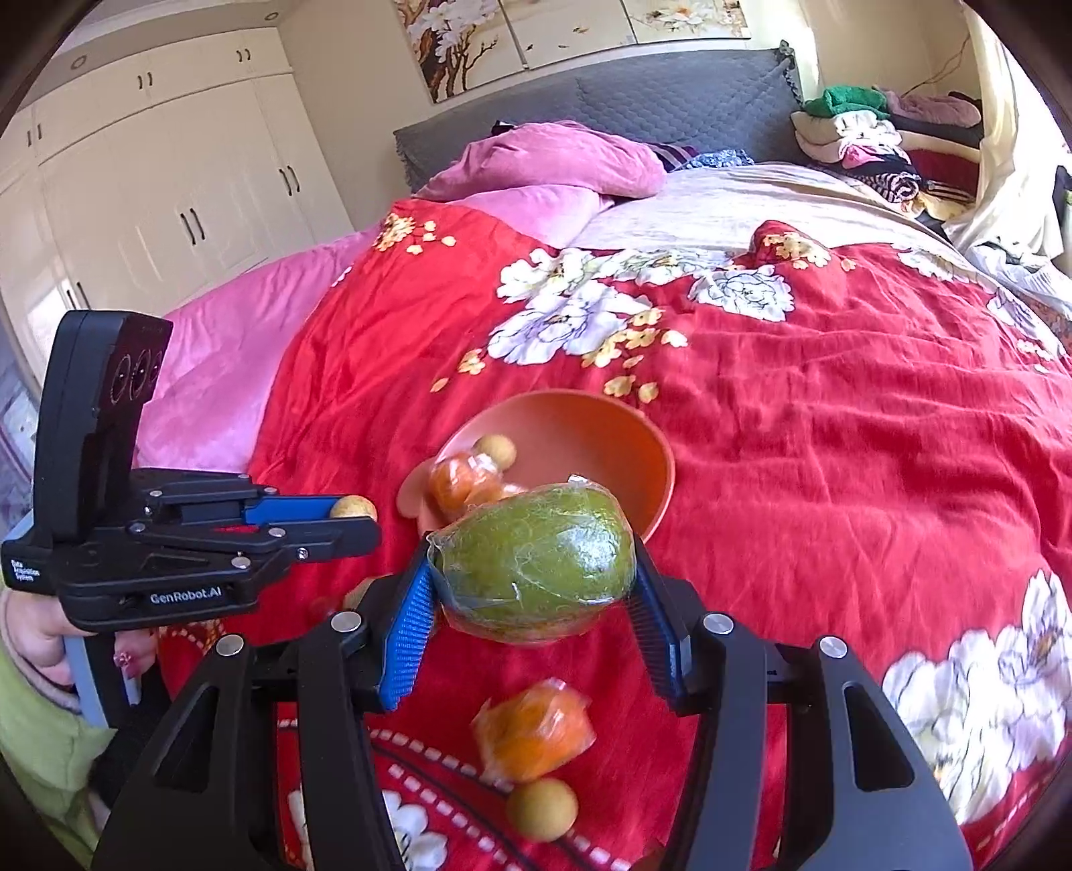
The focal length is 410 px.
### narrower than 11 cm, the wrapped green mango?
(A) No
(B) Yes
(B)

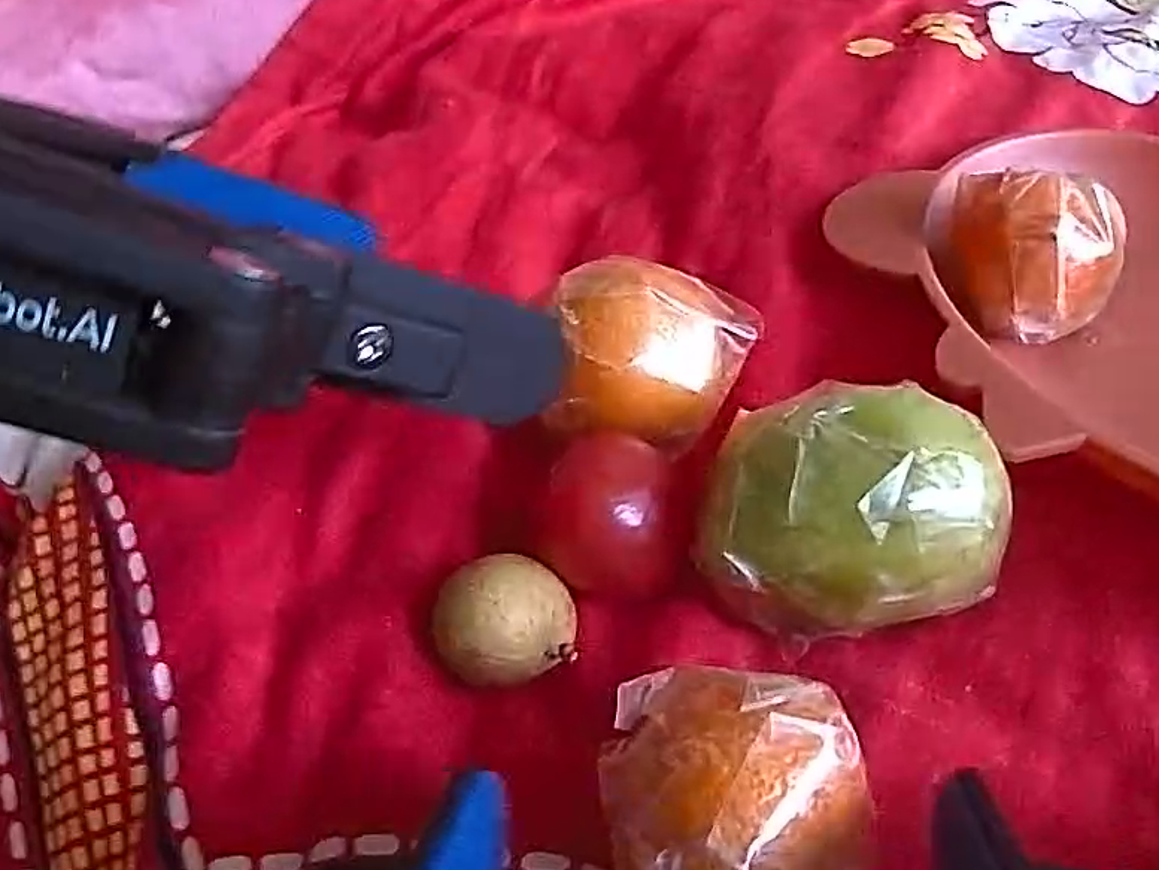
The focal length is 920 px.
### narrower than 9 cm, the large wrapped green fruit at (852, 505)?
(A) No
(B) Yes
(B)

